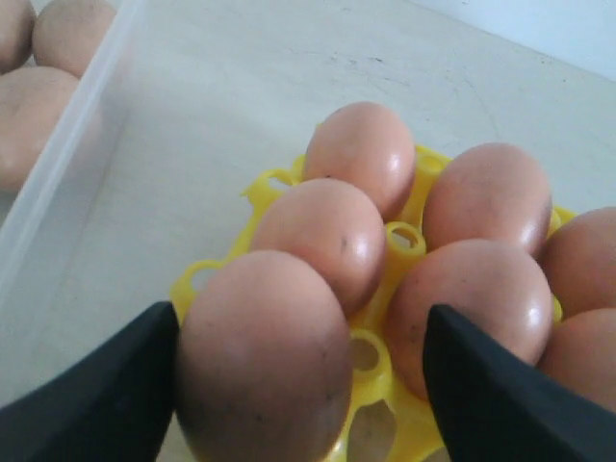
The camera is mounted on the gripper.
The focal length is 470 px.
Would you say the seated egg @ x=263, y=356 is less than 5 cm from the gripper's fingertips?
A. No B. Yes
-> B
